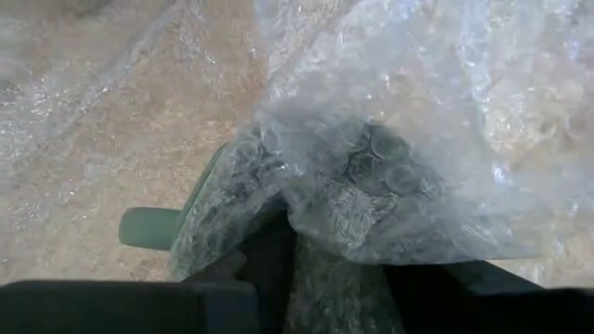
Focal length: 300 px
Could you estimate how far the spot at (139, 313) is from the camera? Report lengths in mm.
37 millimetres.

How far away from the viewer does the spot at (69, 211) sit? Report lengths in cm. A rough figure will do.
17 centimetres.

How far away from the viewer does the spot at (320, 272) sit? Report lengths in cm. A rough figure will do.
9 centimetres.

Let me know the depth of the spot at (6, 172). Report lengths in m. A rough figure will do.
0.18 metres.

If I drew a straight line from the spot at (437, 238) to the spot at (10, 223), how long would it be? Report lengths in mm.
219 millimetres.

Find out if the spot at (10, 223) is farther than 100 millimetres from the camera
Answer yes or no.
Yes.

